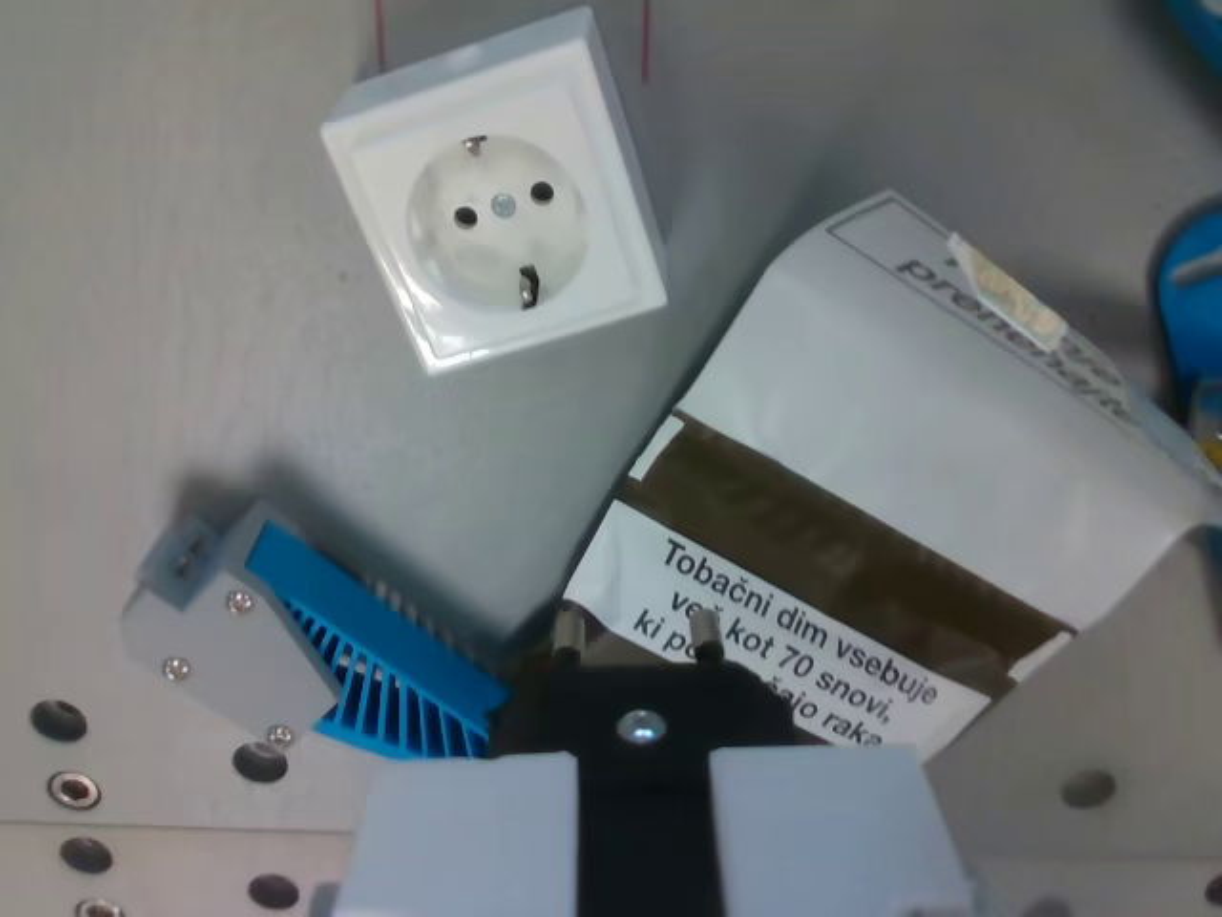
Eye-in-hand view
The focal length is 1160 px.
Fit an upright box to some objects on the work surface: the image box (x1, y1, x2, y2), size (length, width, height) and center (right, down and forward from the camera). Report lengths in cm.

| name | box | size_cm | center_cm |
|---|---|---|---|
| white power socket | [321, 8, 666, 373] | [6.2, 6.1, 5.2] | [-2.4, -6.5, 27.7] |
| blue plastic tool | [246, 522, 506, 758] | [8.9, 3.4, 3.5] | [-7.5, 5.7, 34.7] |

